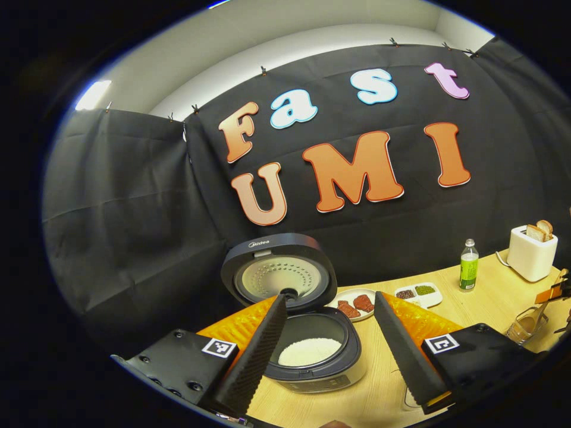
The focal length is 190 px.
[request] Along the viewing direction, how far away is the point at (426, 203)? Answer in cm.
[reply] approximately 55.2 centimetres
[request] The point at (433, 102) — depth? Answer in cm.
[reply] approximately 45.6 centimetres
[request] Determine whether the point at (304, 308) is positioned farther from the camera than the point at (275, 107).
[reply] no
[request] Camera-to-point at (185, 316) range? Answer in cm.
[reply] approximately 70.1 centimetres
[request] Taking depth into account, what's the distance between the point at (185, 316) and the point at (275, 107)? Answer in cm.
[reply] approximately 122.3 centimetres
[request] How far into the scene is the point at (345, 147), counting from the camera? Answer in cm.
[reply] approximately 67.9 centimetres
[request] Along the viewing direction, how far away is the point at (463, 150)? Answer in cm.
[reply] approximately 42.6 centimetres
